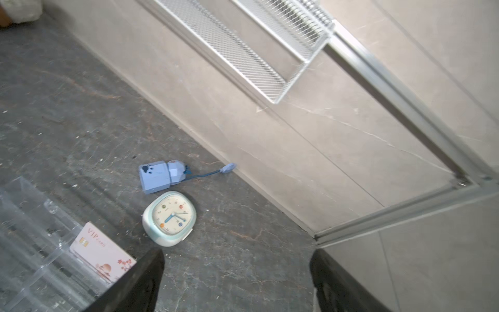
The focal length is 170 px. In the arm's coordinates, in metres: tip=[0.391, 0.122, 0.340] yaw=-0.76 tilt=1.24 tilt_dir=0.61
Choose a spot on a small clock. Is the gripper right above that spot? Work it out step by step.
Small clock: pixel (169, 217)
Where the gripper would land: (141, 301)
Error right in the picture ≈ 0.005 m
Error up in the picture ≈ 0.132 m
Picture right, in the arm's axes = (cos(yaw), sin(yaw)) = (cos(-0.76), sin(-0.76)) = (0.725, -0.689)
Picture up, in the arm's axes = (-sin(yaw), cos(yaw)) = (0.689, 0.725)
Move = error right × picture right + error up × picture up = 0.005 × (0.725, -0.689) + 0.132 × (0.689, 0.725) = (0.095, 0.092) m
New position = tip + move = (0.391, 0.122) + (0.095, 0.092) = (0.486, 0.214) m
Length of the move = √(0.095² + 0.092²) = 0.132 m
Lined up (within 0.02 m)? 0.132 ≥ 0.02, so no
